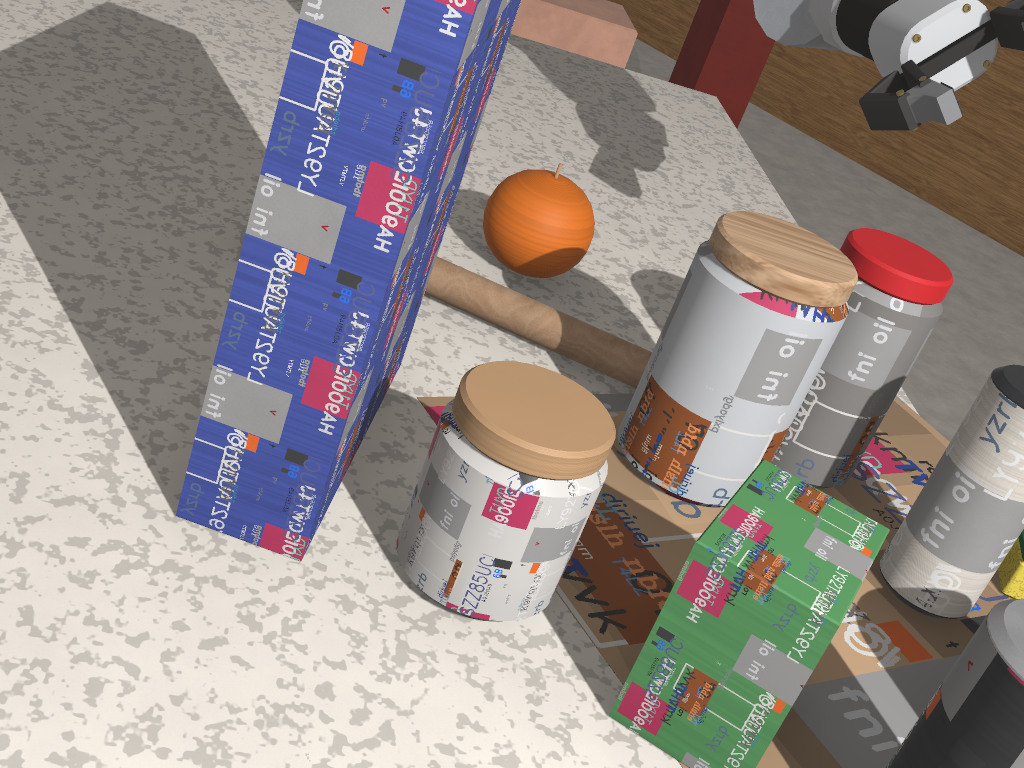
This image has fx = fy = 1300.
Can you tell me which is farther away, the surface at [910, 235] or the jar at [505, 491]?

surface at [910, 235]

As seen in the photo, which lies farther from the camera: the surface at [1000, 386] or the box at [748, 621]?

surface at [1000, 386]

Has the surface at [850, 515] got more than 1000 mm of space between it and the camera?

no

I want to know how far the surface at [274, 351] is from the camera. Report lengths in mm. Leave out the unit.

520

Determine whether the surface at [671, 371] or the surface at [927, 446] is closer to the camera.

surface at [671, 371]

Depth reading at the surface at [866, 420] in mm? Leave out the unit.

744

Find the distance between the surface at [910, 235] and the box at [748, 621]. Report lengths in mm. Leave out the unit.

3505

